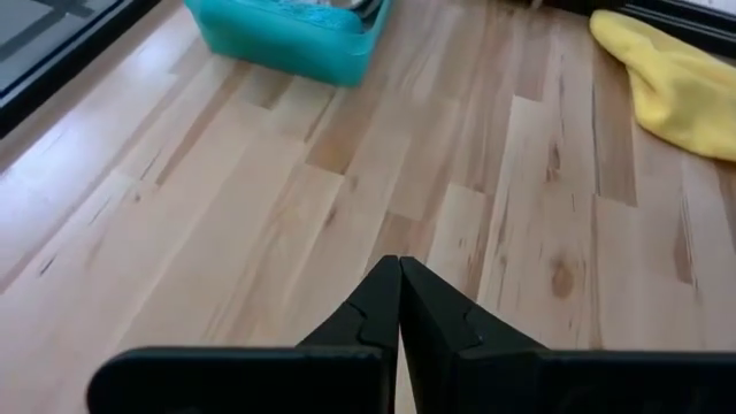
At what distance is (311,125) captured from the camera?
0.351 meters

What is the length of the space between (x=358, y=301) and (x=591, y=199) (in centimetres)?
34.2

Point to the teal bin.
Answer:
(289, 35)

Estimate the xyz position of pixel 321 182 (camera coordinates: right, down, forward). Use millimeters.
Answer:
(-42, -25, 322)

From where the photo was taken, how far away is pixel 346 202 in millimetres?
315

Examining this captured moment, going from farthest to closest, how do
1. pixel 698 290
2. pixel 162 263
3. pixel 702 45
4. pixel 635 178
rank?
pixel 702 45
pixel 635 178
pixel 698 290
pixel 162 263

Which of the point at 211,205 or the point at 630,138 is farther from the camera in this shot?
the point at 630,138

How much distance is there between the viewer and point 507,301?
0.287 meters

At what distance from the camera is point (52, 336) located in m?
0.240

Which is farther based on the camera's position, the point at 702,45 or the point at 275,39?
the point at 702,45

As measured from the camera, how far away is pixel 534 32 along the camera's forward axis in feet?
1.536

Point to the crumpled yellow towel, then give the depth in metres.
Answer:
[677, 82], 0.393 metres

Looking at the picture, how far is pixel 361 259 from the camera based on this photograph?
0.956 feet

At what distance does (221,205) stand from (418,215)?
0.530 ft

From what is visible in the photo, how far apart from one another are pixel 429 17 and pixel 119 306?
0.442 metres

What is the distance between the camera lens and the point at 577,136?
0.385 m

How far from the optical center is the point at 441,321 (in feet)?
0.223

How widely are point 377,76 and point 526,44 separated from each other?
20.2cm

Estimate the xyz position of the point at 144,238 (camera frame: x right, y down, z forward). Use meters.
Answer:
(-0.171, 0.021, 0.279)
